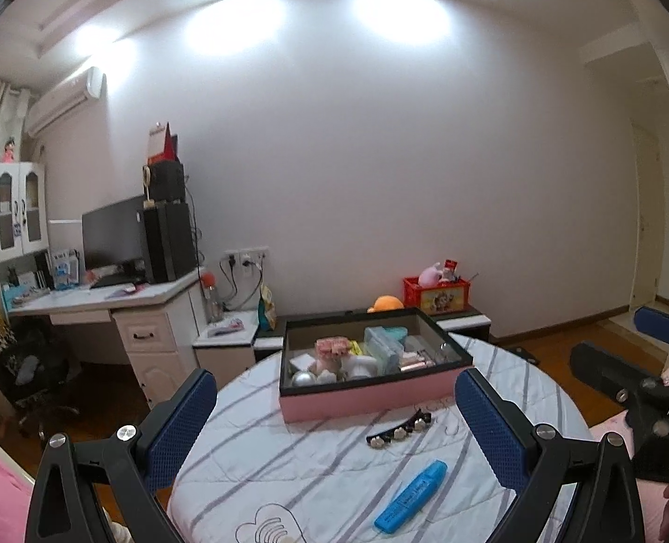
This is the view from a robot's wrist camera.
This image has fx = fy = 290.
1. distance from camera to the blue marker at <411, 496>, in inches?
Along the camera's viewing axis, the blue marker at <411, 496> is 8.2 in out.
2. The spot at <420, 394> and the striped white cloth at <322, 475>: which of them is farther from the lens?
Comparing the spot at <420, 394> with the striped white cloth at <322, 475>, the object at greater depth is the spot at <420, 394>.
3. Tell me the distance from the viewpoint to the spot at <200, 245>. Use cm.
From the viewpoint of this photo, the spot at <200, 245> is 148.6 cm away.
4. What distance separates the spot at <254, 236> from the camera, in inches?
The camera is separated from the spot at <254, 236> by 59.2 in.
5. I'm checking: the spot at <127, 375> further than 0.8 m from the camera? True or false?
true
